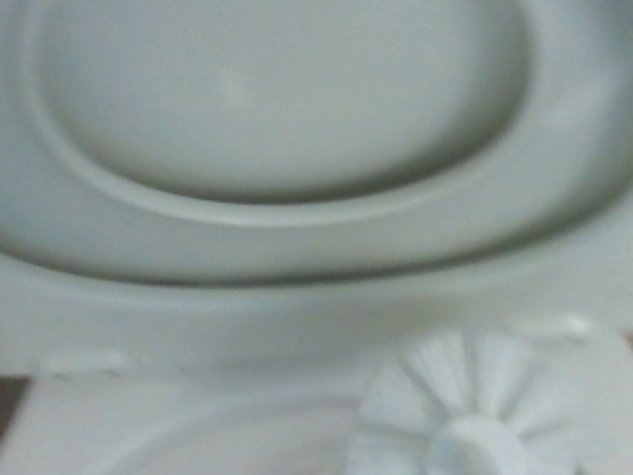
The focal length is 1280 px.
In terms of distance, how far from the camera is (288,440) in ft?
2.351

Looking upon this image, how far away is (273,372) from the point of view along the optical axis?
1.838 ft

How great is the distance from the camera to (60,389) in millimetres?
565

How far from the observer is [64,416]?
56.2 cm

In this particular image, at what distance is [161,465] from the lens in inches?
24.30

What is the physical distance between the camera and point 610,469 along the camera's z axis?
54.8cm
